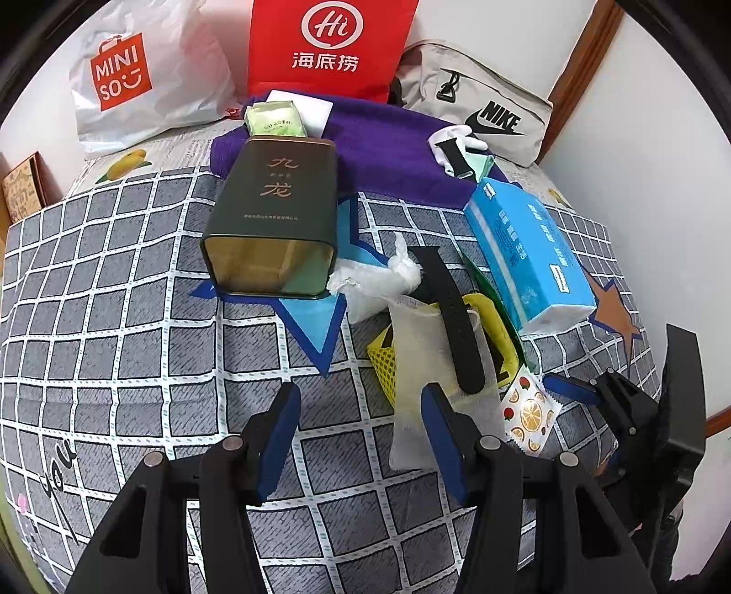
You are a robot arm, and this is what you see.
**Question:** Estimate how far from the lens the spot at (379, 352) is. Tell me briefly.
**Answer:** 17.4cm, roughly.

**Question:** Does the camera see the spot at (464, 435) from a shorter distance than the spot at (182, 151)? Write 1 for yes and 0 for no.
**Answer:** 1

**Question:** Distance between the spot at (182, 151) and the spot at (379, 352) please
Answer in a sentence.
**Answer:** They're about 33.5cm apart.

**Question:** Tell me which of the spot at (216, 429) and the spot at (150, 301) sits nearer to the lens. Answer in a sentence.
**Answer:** The spot at (216, 429) is closer to the camera.

